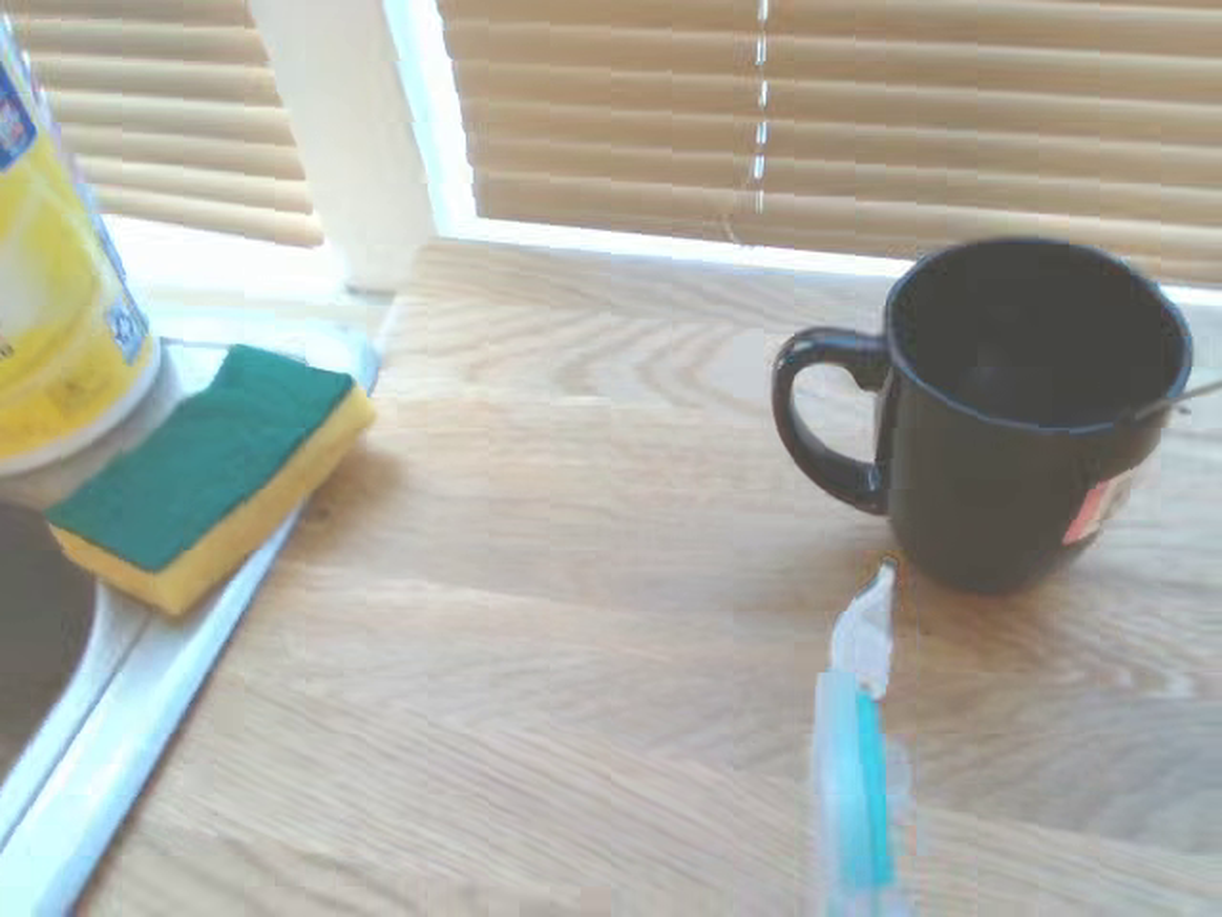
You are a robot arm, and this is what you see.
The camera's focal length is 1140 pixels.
The width of the mug is 9 cm.
From the viewpoint of this photo, the mug is 38 cm away.
The sponge lies at roughly 38 cm from the camera.
